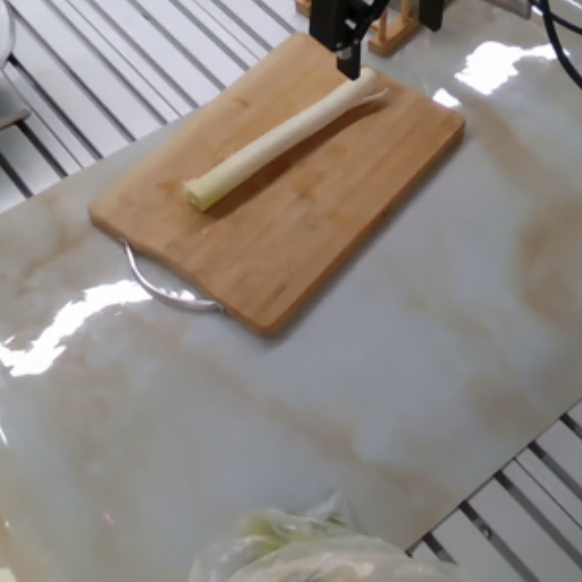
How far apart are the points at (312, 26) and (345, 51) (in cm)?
3.5
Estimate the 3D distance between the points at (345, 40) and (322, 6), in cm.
3.8
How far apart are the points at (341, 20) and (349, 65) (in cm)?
5.7
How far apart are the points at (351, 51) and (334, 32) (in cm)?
4.1
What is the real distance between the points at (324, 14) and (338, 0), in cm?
2.0
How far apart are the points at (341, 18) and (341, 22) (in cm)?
0.4
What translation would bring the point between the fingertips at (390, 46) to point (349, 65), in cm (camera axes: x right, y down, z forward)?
-3.3, 2.2, -3.3
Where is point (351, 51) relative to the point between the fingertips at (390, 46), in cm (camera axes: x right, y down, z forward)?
-3.2, 1.3, -4.4
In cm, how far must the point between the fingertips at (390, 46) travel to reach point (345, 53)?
6.1
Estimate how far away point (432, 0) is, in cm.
74.0
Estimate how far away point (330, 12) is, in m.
0.65
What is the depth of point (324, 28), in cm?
67.3
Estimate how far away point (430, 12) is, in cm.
75.0
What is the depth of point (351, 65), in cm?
71.1
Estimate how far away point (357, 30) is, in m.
0.68
